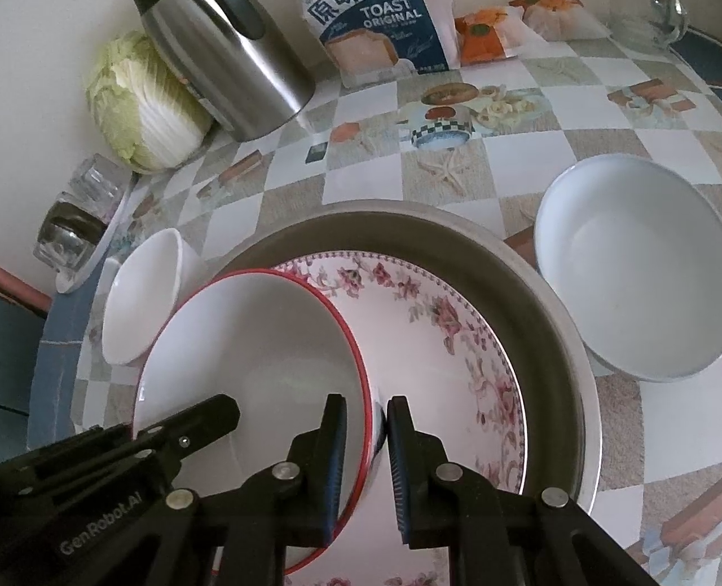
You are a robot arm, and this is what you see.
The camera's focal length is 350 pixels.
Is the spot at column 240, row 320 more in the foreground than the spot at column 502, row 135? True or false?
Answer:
true
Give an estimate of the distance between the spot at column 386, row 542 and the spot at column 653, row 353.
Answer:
about 154mm
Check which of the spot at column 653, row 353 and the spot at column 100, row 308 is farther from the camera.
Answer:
the spot at column 100, row 308
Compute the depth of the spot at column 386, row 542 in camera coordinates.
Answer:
about 126mm
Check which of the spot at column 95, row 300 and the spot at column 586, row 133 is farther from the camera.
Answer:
the spot at column 95, row 300
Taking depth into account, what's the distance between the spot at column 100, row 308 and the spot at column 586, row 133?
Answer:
about 578mm
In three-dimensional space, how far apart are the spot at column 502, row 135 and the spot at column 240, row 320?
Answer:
about 230mm
